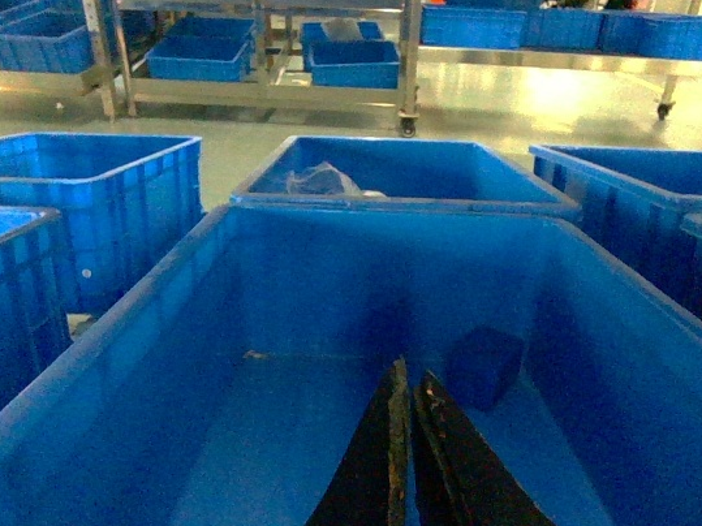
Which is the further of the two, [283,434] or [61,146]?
[61,146]

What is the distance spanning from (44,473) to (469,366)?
1.067ft

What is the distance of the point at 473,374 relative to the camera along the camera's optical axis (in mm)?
438

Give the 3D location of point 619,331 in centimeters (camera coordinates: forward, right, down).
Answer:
(34.1, 17.7, 4.5)

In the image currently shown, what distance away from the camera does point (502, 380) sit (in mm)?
448

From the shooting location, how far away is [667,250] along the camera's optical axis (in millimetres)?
521

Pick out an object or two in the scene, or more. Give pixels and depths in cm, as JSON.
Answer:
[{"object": "large blue bin", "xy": [132, 339], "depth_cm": 27.1}]

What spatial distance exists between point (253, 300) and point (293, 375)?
83 mm

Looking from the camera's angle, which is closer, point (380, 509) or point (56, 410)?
point (380, 509)

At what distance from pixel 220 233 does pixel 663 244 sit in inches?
17.06

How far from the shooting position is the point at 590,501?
35.2cm

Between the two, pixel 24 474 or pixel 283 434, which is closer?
pixel 24 474

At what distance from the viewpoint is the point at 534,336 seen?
0.481 meters

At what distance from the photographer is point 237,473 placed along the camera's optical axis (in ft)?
1.251

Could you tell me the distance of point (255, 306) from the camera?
0.515 metres

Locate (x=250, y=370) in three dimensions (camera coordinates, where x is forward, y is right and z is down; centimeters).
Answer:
(50.2, -9.5, 10.3)

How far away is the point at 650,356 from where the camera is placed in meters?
0.304

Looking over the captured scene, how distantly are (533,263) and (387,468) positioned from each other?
1.447ft
